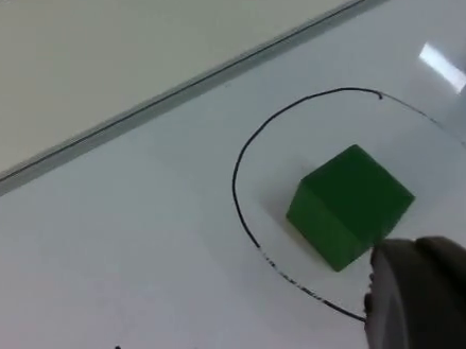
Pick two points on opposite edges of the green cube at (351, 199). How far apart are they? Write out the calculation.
True size ~ 6.8 cm
Edge pixels: (307, 241), (385, 169)
Size in pixels = sqrt((385 - 307)**2 + (241 - 169)**2) = 106 px
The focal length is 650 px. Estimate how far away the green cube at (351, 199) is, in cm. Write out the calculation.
Depth = focal length * true size / size in pixels = 650 * 6.8 / 106 = 41.7 cm
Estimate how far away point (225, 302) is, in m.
0.410
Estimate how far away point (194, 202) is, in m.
0.451
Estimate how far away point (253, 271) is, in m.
0.422
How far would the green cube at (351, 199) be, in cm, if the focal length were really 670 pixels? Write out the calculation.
Depth = focal length * true size / size in pixels = 670 * 6.8 / 106 = 43.0 cm
